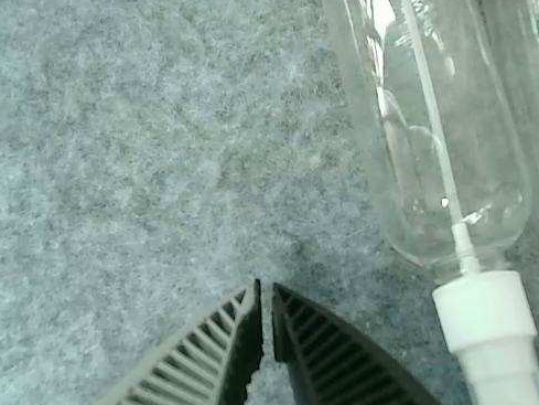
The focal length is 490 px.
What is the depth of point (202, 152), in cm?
16.9
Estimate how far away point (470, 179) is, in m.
0.149
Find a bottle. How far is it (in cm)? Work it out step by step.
Location: (434, 128)
Endpoints: (381, 222), (529, 182)
Size in pixels = sqrt((529 - 381)^2 + (222 - 182)^2) = 153 px
Actual size ≈ 4.6 cm
Depth = focal length * actual size / size in pixels = 490 * 4.6 / 153 = 14.7 cm
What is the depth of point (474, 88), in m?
0.155
